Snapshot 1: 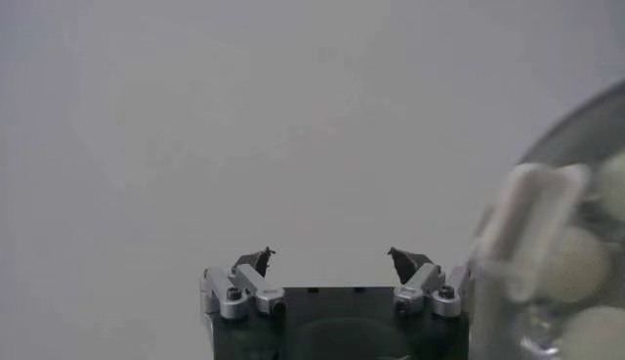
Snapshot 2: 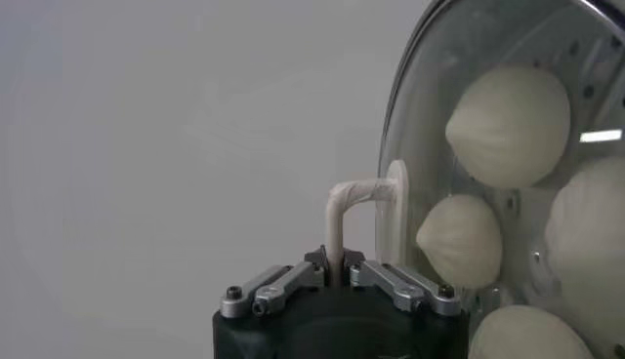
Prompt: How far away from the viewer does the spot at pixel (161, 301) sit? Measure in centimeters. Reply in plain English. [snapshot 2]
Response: Around 44.3 centimetres.

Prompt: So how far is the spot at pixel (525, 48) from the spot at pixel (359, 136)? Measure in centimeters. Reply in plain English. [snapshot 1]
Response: Straight line: 35.4 centimetres.

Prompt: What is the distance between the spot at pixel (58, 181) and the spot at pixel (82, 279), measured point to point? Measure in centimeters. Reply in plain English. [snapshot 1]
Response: It's about 15.1 centimetres.

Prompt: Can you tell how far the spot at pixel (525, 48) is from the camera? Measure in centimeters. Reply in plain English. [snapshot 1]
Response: The spot at pixel (525, 48) sits about 58.0 centimetres away.

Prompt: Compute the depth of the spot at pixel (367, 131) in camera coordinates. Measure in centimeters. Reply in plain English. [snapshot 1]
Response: The depth is 54.6 centimetres.

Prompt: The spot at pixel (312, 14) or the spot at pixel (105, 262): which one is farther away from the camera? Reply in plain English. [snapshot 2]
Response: Farther: the spot at pixel (312, 14)

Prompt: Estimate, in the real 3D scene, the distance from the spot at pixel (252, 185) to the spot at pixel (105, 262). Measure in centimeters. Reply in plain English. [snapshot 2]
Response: Straight line: 22.2 centimetres.

